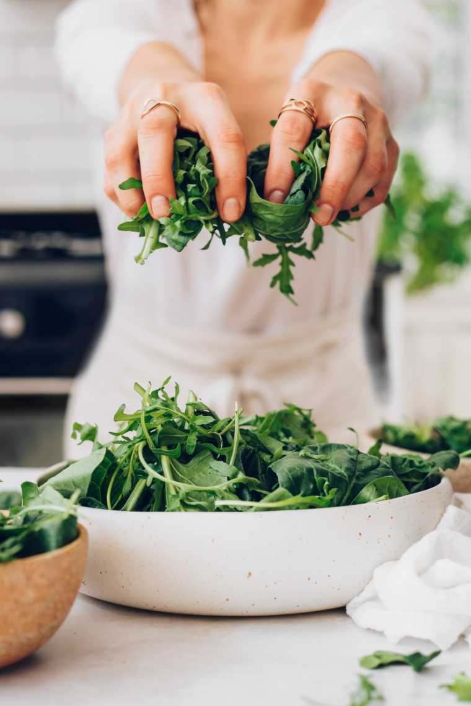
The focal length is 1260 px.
**Question:** What depth does the camera see the white ceramic bowl @ (252, 555) at, in centimetres? Answer in a sentence.
**Answer:** The estimated depth of the white ceramic bowl @ (252, 555) from the camera is 86 cm.

**Question:** When you look at this photo, can you tell me which of the two, the point at (139, 456) or the point at (343, 104), is positioned farther away from the camera that took it? Answer in a sentence.
**Answer:** Between the point at (343, 104) and the point at (139, 456), the one that lies farther from the camera is the point at (343, 104).

**Question:** what depth is the point at (67, 479) at
(Unit: centimetres) Answer in a sentence.
**Answer:** The range from the camera to the point at (67, 479) is 92 cm.

**Question:** distance from camera to the point at (313, 532), in centimetres? Answer in a sentence.
**Answer:** The range from the camera to the point at (313, 532) is 86 cm.

**Question:** Between the white ceramic bowl @ (252, 555) and the point at (343, 104), how far is it, in centimetres? Reply in plain English.
**Answer:** Straight-line distance, the point at (343, 104) to the white ceramic bowl @ (252, 555): 40 cm.

